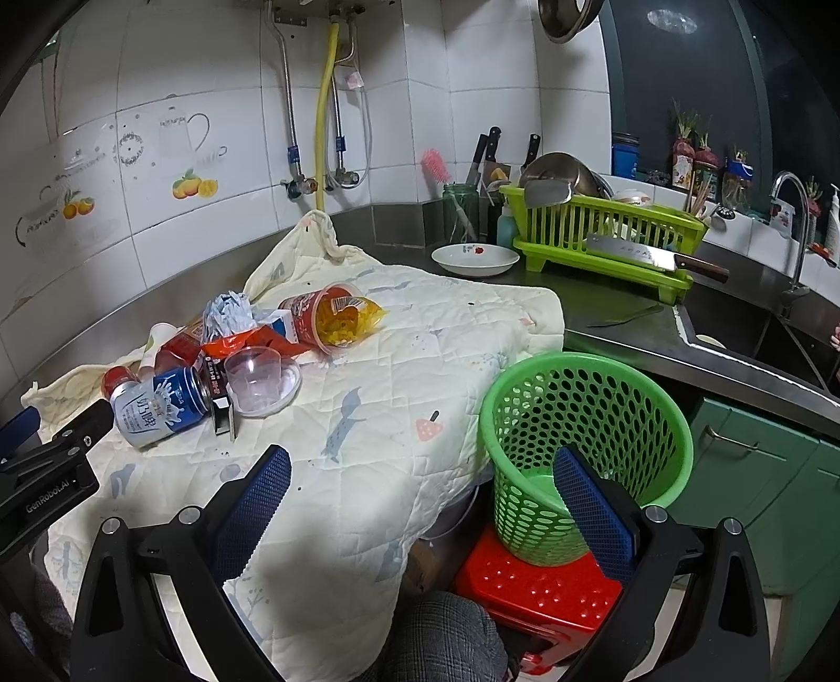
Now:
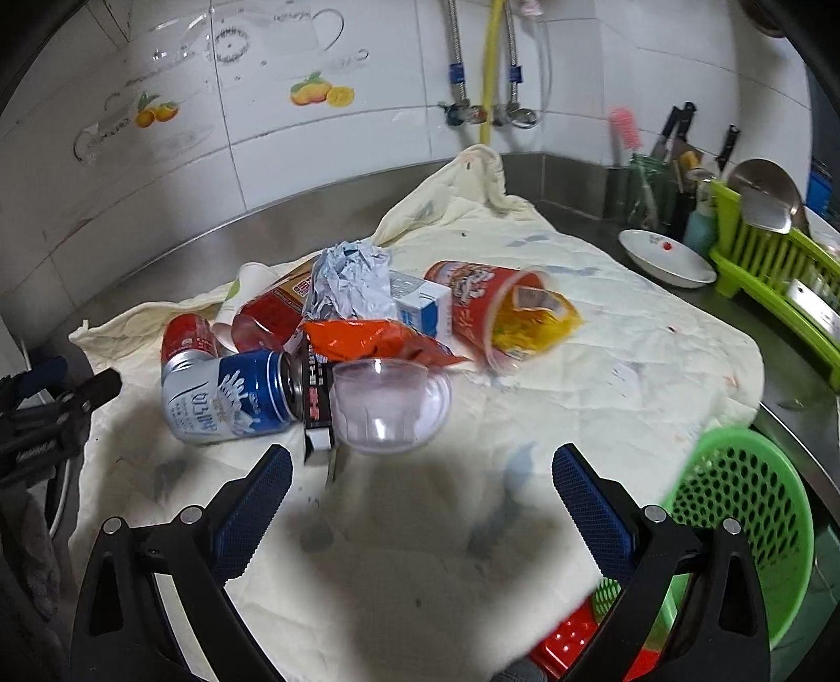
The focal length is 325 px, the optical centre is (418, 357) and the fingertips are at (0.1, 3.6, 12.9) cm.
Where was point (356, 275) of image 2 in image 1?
[231, 311]
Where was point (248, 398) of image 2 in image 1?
[175, 394]
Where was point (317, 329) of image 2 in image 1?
[211, 346]
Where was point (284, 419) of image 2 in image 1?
[200, 410]
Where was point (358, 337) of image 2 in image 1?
[236, 342]
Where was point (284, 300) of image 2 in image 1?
[187, 340]
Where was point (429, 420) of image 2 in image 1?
[288, 387]
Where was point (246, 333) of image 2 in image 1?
[165, 367]
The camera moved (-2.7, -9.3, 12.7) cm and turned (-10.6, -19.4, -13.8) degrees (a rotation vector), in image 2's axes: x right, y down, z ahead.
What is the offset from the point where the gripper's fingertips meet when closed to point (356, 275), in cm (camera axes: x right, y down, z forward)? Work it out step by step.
Same point in image 1: (231, 311)
Lens distortion: too large to triangulate
Estimated depth ≈ 23.3 cm
Right of the camera ≈ -4.6 cm
Down from the camera ≈ -6.1 cm
From the fingertips = (right, down, depth) − fingertips = (-4.6, -6.1, 23.3) − (0.1, 3.6, 12.9) = (-4.7, -9.7, 10.4) cm
If I closed now, would that point be between the fingertips? no
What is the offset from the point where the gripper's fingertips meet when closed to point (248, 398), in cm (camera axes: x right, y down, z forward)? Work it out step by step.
Same point in image 1: (175, 394)
Lens distortion: too large to triangulate
Estimated depth ≈ 19.9 cm
Right of the camera ≈ -11.7 cm
Down from the camera ≈ 2.9 cm
From the fingertips = (right, down, depth) − fingertips = (-11.7, 2.9, 19.9) − (0.1, 3.6, 12.9) = (-11.8, -0.7, 7.0) cm
If I closed now, would that point be between the fingertips? no
